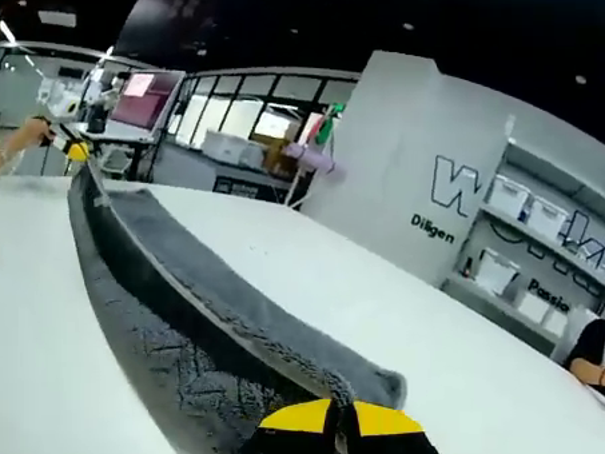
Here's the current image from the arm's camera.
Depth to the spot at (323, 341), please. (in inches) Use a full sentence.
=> The distance from the camera to the spot at (323, 341) is 12.7 inches.
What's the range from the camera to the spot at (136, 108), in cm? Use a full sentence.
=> Along the camera's viewing axis, the spot at (136, 108) is 84.4 centimeters out.
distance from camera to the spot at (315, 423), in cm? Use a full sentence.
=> From where the picture was taken, the spot at (315, 423) is about 7.9 centimeters away.
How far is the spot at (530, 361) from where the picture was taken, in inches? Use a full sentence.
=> The spot at (530, 361) appears at a camera distance of 20.4 inches.
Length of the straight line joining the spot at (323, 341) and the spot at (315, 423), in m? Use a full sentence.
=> The distance of the spot at (323, 341) from the spot at (315, 423) is about 0.256 meters.
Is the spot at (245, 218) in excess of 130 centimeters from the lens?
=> No
